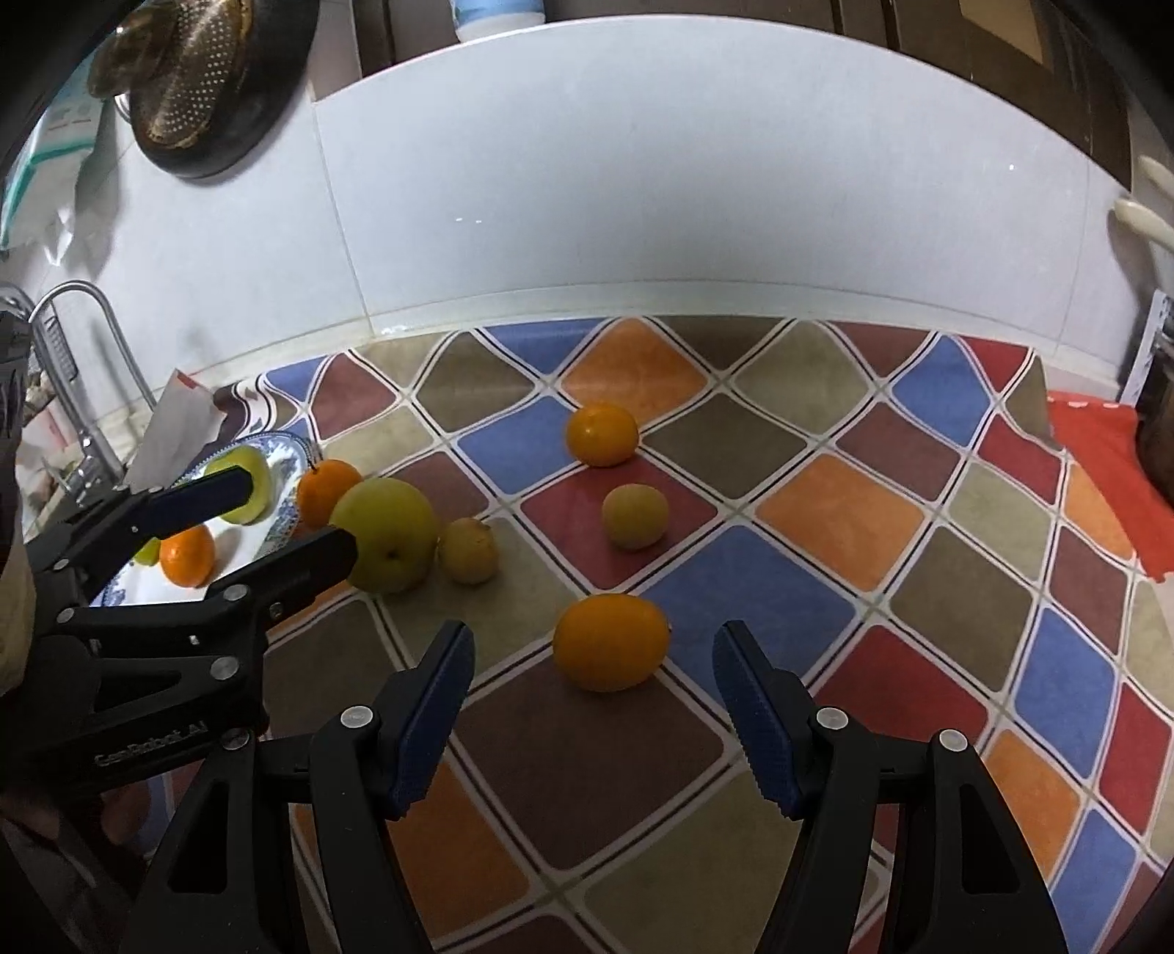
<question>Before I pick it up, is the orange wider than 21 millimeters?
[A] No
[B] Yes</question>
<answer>[B] Yes</answer>
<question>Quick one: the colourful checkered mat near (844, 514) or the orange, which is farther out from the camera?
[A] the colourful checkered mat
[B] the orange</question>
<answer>[A] the colourful checkered mat</answer>
